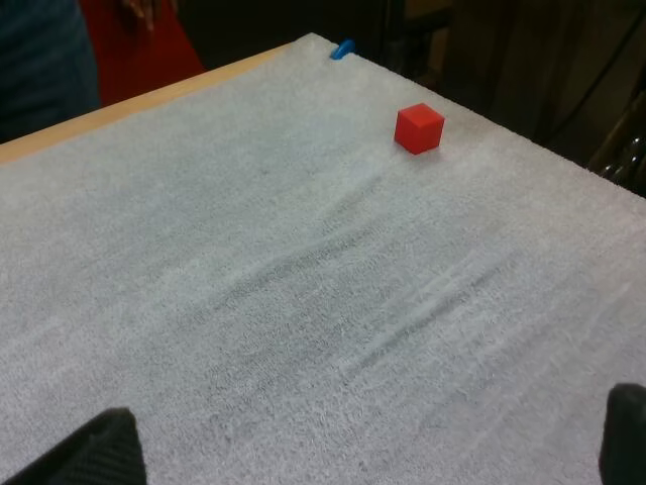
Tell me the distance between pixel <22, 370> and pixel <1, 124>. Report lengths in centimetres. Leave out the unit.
40.5
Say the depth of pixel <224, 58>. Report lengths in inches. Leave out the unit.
44.9
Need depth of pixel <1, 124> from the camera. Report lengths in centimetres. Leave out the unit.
73.7
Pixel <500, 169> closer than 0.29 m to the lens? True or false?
False
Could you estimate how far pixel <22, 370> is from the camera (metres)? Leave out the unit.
0.457
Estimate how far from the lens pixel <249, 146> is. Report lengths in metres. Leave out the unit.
0.703
